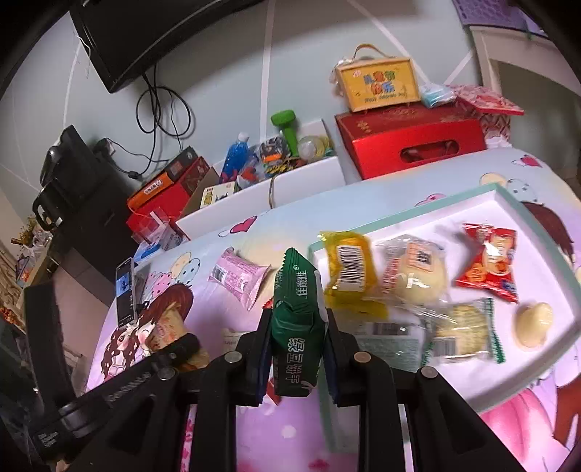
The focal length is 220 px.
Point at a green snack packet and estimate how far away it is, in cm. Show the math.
Position in the image: (296, 327)
Edges: (271, 320), (327, 325)
Size in the image = √((327 - 271)² + (325 - 320)²) = 56 px
Physical size ≈ 2.4 cm
Distance from the camera = focal length · physical size / size in the image = 220 · 2.4 / 56 = 9.4 cm
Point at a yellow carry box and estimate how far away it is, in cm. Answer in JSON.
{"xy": [378, 84], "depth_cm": 40.8}
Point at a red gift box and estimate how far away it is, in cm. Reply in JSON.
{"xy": [410, 142], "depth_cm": 36.5}
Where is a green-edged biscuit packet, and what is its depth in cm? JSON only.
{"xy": [467, 329], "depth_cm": 13.8}
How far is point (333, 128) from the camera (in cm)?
59.8
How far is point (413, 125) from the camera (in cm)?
35.6
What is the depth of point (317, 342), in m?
0.094
